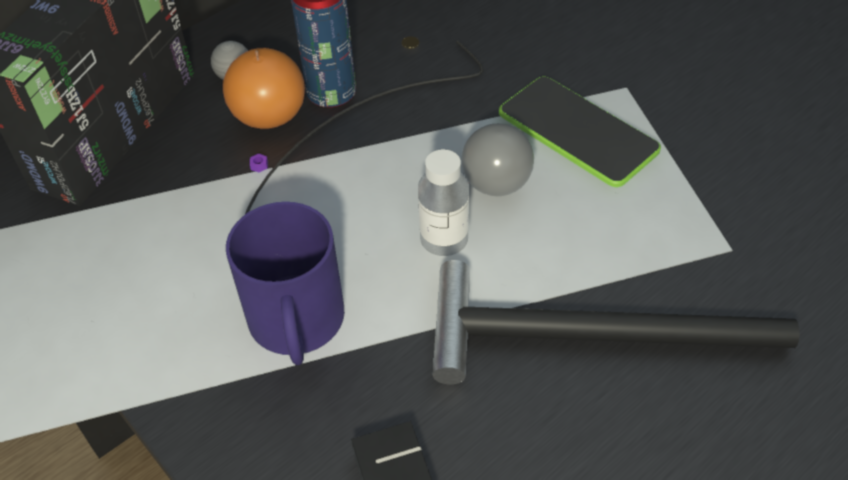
| the spot at pixel (186, 250) camera distance | 34.7 inches |
| the phone at (580, 131) ↔ the bottle at (443, 204) distance | 8.4 inches |
| the ball at (497, 159) ↔ the spot at pixel (546, 8) distance | 12.4 inches |
| the spot at pixel (546, 8) vs the ball at (497, 159) depth delta | 9.3 inches |
| the spot at pixel (441, 181) camera depth | 31.6 inches |
| the phone at (580, 131) camera range | 37.6 inches |
